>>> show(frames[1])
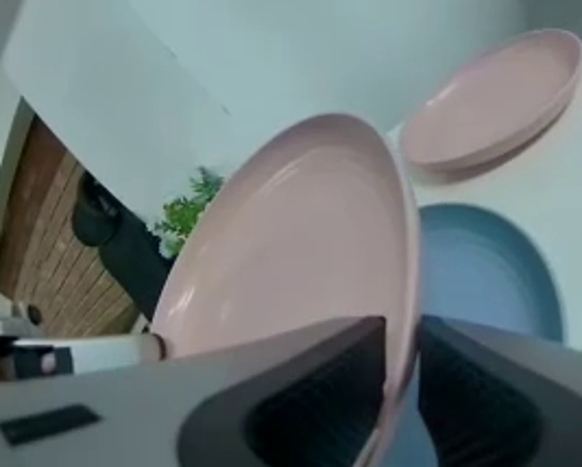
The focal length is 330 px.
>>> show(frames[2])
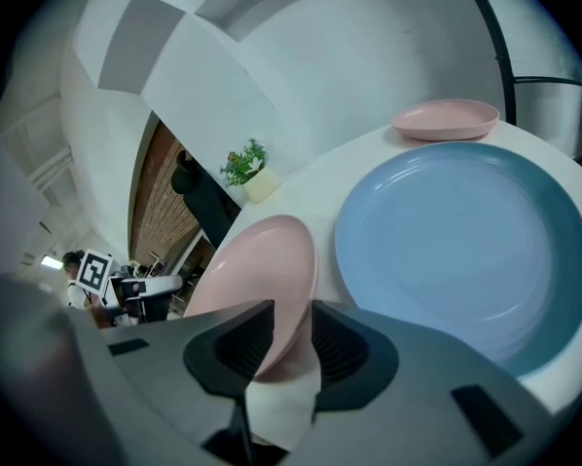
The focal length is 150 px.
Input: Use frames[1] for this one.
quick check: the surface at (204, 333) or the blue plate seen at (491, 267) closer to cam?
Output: blue plate seen at (491, 267)
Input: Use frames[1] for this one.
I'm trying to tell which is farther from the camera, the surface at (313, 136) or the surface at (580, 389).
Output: surface at (313, 136)
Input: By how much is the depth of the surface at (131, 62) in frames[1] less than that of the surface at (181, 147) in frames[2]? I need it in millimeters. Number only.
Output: 130
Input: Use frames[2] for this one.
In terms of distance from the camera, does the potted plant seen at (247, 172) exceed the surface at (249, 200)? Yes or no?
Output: no
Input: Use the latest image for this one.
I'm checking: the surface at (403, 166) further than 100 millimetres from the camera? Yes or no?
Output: yes
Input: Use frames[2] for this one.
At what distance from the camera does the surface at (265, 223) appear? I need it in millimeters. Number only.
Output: 259
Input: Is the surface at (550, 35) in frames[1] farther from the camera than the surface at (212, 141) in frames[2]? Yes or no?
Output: no
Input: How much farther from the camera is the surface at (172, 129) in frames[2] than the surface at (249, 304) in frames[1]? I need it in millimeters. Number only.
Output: 223
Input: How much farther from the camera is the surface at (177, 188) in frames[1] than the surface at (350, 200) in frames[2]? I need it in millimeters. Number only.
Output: 581
